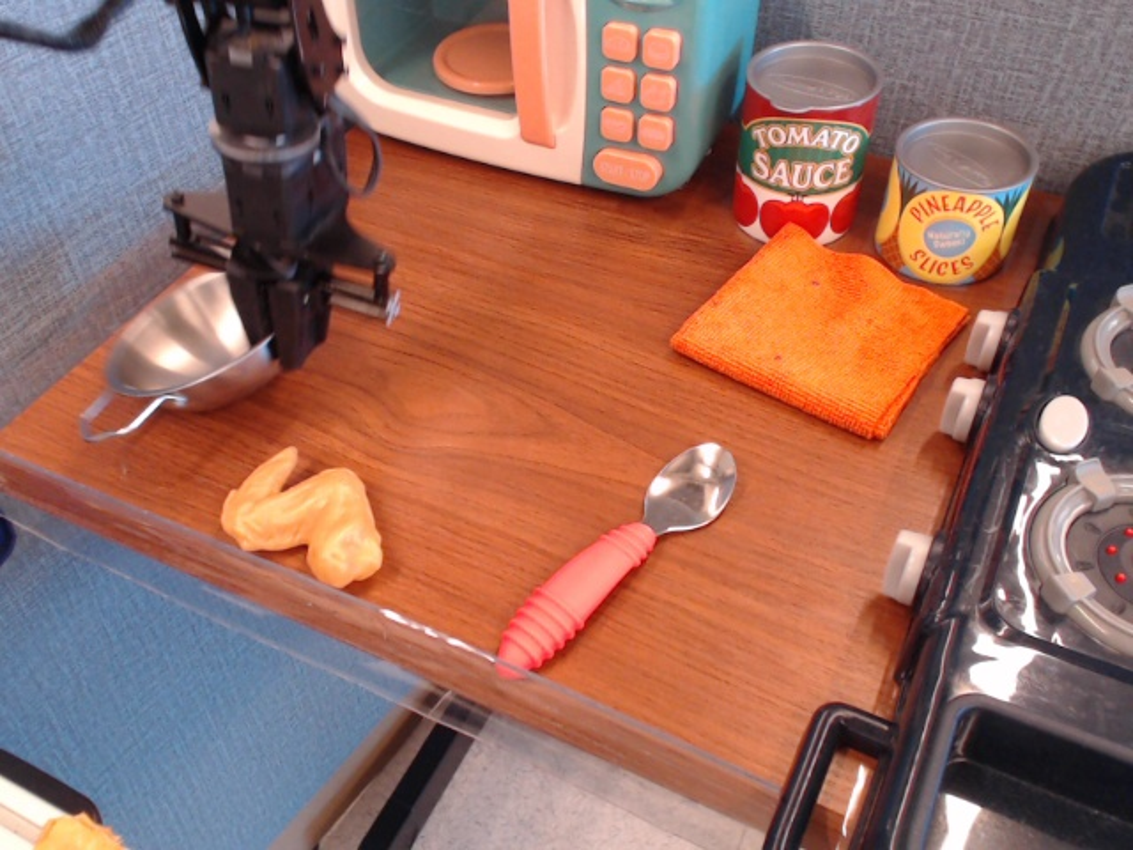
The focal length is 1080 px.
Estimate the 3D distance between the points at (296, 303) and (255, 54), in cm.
10.3
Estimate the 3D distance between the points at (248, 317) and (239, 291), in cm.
1.4
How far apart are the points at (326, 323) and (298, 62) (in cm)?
12.9
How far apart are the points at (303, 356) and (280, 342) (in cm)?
2.4
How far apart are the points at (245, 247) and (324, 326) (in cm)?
5.2
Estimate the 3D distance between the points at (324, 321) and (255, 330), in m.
0.03
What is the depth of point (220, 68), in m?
0.38
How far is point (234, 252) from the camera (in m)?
0.44
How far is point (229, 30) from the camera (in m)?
0.38
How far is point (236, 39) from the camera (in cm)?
37.7
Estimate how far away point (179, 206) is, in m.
0.44
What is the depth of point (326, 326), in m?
0.47
